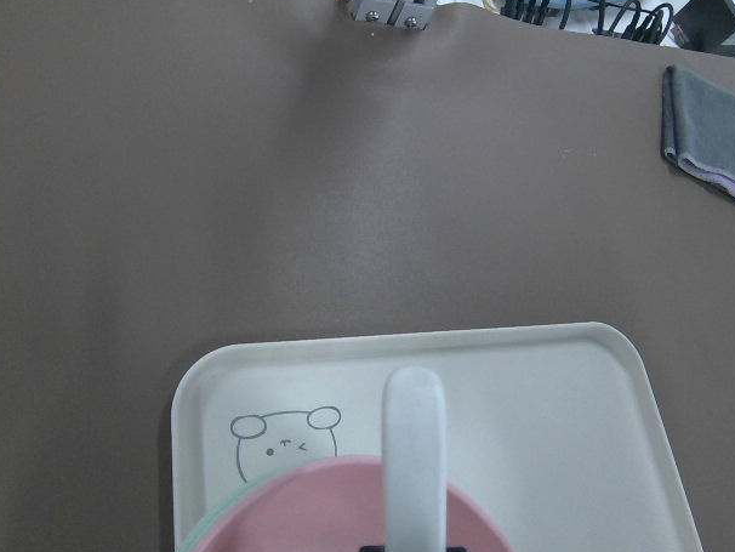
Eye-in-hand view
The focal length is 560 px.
### How far does the camera sit from the spot at (218, 242) (cm)? Number only.
33.4

### Which is farther from the spot the photo was taken from, the spot at (325, 519) or the spot at (86, 84)?
spot at (86, 84)

### distance from camera to the spot at (619, 457) (cm)? Number only.
36.7

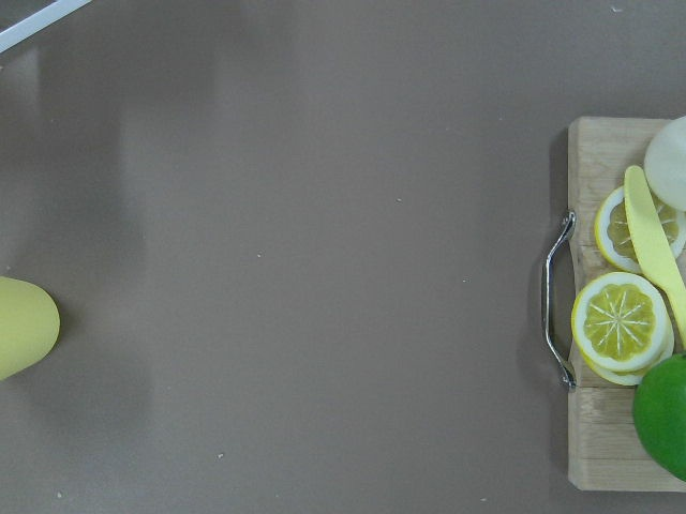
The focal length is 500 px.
### How far does the camera sit from the spot at (110, 42) (cm)? Number only.
34.4

### Which is farther from the spot the photo was taken from, the spot at (54, 146) or the spot at (11, 298)?
spot at (54, 146)

### distance from camera to the spot at (172, 168) (cm)? Number only.
33.9

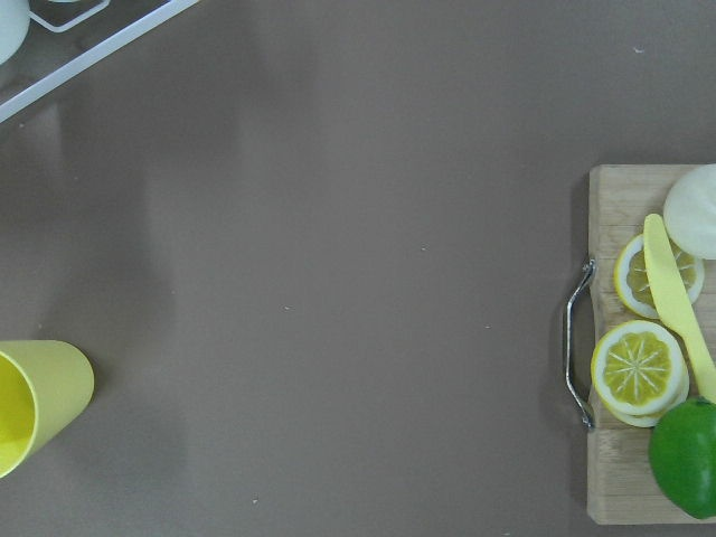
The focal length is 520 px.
### How far does the camera sit from the spot at (642, 74) (cm)? Number only.
35.8

### distance from camera to the spot at (132, 256) (cm)? Number only.
35.7

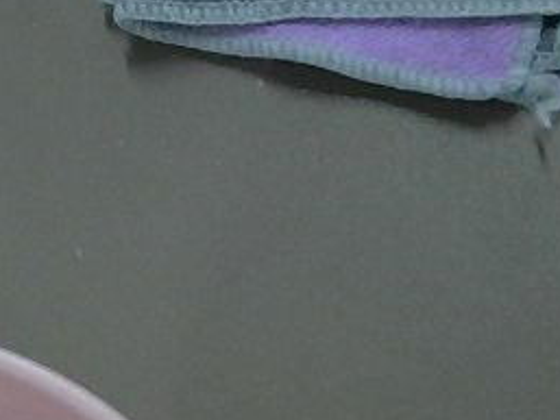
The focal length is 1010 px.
### How far does the camera sit from the spot at (62, 281) (cm)? Number only.
26.2

### distance from camera to the spot at (327, 99) (cm)? Number only.
25.7

